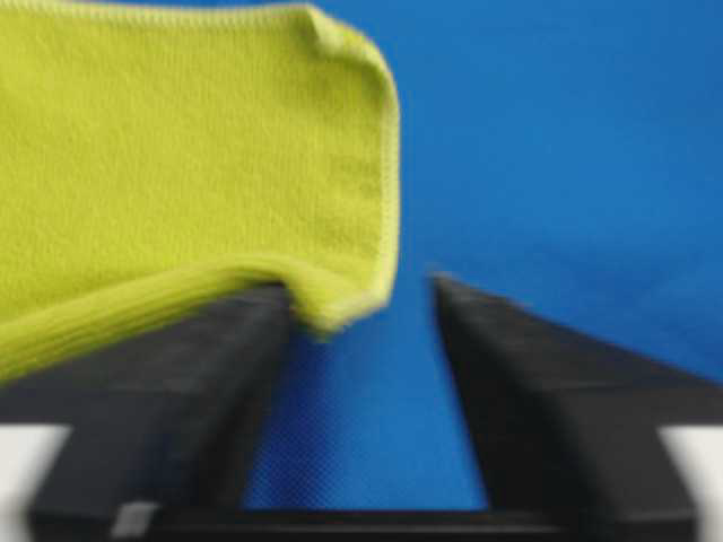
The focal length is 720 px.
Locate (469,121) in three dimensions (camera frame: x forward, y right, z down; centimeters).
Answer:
(24.1, 4.1, -4.9)

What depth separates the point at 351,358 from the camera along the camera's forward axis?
20.6cm

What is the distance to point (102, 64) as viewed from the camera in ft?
0.730

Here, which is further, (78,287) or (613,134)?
(613,134)

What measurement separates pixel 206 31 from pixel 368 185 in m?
0.073

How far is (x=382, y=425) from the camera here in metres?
0.201

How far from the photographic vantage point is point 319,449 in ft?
0.643

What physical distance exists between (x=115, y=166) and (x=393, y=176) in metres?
0.083

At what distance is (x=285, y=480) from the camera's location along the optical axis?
0.629 ft

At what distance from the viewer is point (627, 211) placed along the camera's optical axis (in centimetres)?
23.9

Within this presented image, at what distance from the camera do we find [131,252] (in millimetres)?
201

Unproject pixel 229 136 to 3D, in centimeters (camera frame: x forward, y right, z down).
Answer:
(21.8, -3.6, -4.0)

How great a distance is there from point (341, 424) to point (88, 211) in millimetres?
93

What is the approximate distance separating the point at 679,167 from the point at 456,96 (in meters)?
0.082

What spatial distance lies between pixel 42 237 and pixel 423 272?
4.32 inches

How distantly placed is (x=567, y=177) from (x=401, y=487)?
11.6 cm

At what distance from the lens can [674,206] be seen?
24.3 cm

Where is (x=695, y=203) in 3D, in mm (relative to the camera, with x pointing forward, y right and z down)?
(244, 118, -21)

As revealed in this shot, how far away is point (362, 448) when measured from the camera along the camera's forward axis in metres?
0.198
